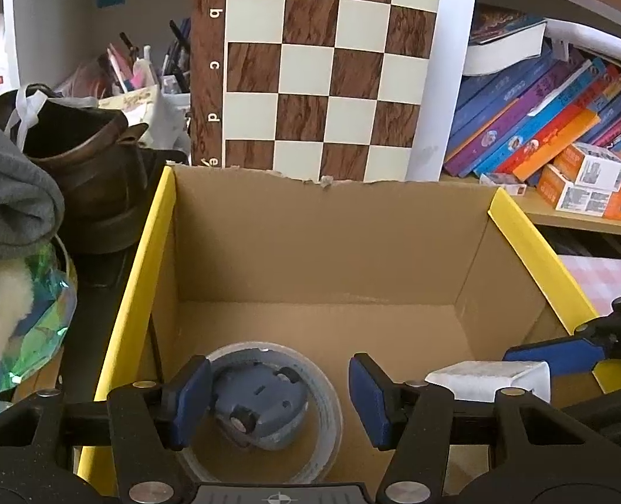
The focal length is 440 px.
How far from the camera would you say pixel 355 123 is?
26.8 centimetres

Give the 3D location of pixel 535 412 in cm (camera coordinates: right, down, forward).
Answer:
(5.1, 3.5, 8.4)

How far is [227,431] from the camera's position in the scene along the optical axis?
20.3 cm

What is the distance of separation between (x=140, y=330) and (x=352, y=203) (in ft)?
0.554

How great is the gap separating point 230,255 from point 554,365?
0.222m

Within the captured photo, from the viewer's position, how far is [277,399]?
20.5 centimetres

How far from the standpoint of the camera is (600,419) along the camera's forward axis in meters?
0.106

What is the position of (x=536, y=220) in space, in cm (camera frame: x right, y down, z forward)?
(27.0, -3.8, 47.2)

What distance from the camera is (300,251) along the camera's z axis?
31.4 cm

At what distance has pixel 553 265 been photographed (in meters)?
0.236

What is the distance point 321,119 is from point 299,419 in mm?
175

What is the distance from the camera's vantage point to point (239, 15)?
217 millimetres

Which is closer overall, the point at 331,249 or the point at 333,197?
the point at 333,197

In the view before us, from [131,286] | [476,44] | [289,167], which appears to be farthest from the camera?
[476,44]

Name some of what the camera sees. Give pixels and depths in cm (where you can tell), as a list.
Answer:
- brown shoe (93, 171): 25.4 cm
- blue-grey toy car (257, 405): 20.3 cm
- chessboard (316, 46): 23.5 cm
- charger (474, 376)
- cardboard box (327, 253): 31.7 cm

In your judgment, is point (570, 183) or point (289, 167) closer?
point (289, 167)

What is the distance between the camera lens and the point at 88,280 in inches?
11.28

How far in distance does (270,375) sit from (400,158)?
0.166 m
